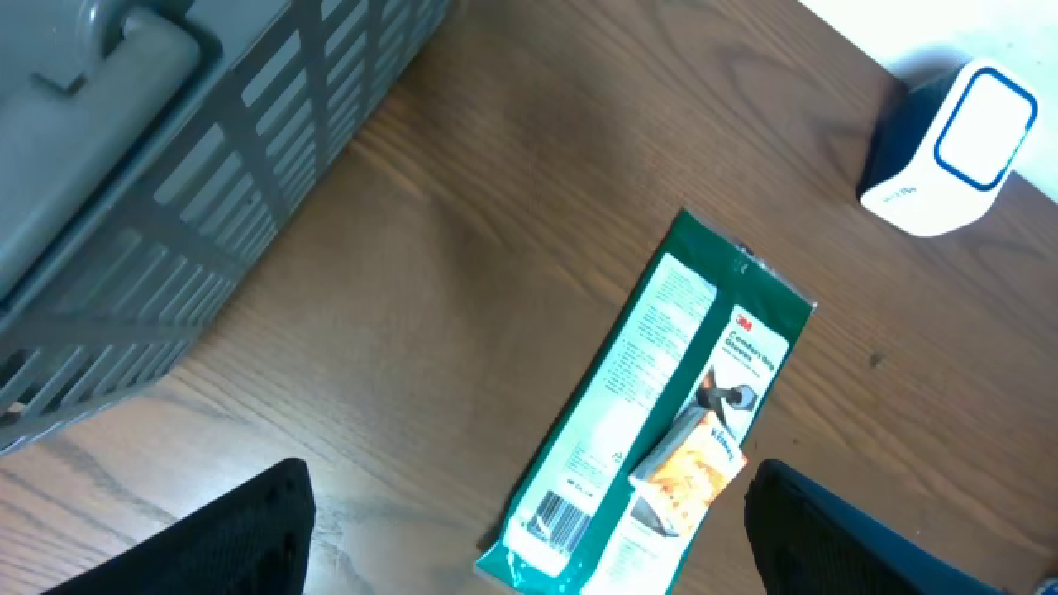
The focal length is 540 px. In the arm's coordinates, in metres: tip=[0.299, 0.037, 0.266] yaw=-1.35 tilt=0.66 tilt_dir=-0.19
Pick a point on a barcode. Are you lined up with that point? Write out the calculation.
Barcode: pixel (559, 521)
Spot straight below the gripper: (406, 405)
Error right in the image ≈ 0.103 m
Error up in the image ≈ -0.077 m
Image right, in the arm's axes = (cos(yaw), sin(yaw)) = (cos(-1.35), sin(-1.35)) = (0.219, -0.976)
Image up, in the arm's axes = (-sin(yaw), cos(yaw)) = (0.976, 0.219)
Move = error right × image right + error up × image up = 0.103 × (0.219, -0.976) + (-0.077) × (0.976, 0.219) = (-0.053, -0.117) m
Goal = tip + move = (0.299, 0.037) + (-0.053, -0.117) = (0.246, -0.080) m
Distance to move = √((-0.053)² + (-0.117)²) = 0.128 m
Lined up (within 0.02 m)? 0.128 ≥ 0.02, so no
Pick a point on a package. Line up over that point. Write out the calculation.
Package: pixel (691, 356)
Spot straight below the gripper: (406, 405)
Error right in the image ≈ 0.206 m
Error up in the image ≈ 0.036 m
Image right, in the arm's axes = (cos(yaw), sin(yaw)) = (cos(-1.35), sin(-1.35)) = (0.219, -0.976)
Image up, in the arm's axes = (-sin(yaw), cos(yaw)) = (0.976, 0.219)
Move = error right × image right + error up × image up = 0.206 × (0.219, -0.976) + 0.036 × (0.976, 0.219) = (0.080, -0.193) m
Goal = tip + move = (0.299, 0.037) + (0.080, -0.193) = (0.379, -0.156) m
Distance to move = √(0.080² + (-0.193)²) = 0.209 m
Lined up to begin with (within 0.02 m)? 0.209 ≥ 0.02, so no
